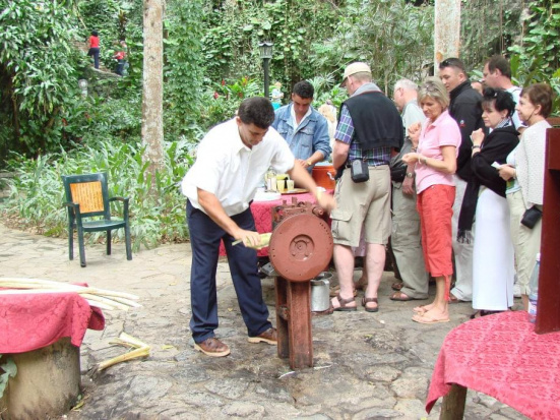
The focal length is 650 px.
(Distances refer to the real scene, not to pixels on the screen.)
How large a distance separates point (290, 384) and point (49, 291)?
155cm

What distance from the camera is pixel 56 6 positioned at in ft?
40.1

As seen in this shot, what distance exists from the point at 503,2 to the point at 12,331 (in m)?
13.2

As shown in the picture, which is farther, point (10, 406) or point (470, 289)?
point (470, 289)

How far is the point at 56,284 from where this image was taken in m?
3.80

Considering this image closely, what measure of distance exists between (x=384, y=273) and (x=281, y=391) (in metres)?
3.07

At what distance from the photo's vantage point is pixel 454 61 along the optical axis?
5615 mm

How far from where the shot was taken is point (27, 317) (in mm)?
3422

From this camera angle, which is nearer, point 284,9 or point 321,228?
point 321,228

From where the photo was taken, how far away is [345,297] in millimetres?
5450

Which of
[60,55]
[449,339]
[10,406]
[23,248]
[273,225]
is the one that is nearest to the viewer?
[449,339]

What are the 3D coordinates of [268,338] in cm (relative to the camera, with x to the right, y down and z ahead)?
(-8, 93, 472)

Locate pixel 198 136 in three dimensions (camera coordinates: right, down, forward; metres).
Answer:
(-1.62, -1.46, 12.95)

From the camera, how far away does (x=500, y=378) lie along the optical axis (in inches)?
69.3

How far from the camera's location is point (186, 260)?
742 centimetres

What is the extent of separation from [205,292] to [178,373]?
56 cm

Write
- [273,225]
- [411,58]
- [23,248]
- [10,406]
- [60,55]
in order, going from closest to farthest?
1. [10,406]
2. [273,225]
3. [23,248]
4. [60,55]
5. [411,58]

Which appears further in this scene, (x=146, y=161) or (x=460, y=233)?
(x=146, y=161)

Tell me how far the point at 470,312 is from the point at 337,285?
4.36 ft

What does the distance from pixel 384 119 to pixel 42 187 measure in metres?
6.68

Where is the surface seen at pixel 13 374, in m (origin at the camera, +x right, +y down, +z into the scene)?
(-1.43, 0.88, 3.47)

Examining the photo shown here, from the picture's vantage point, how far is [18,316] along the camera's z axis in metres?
3.41

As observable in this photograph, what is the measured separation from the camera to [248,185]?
4389mm
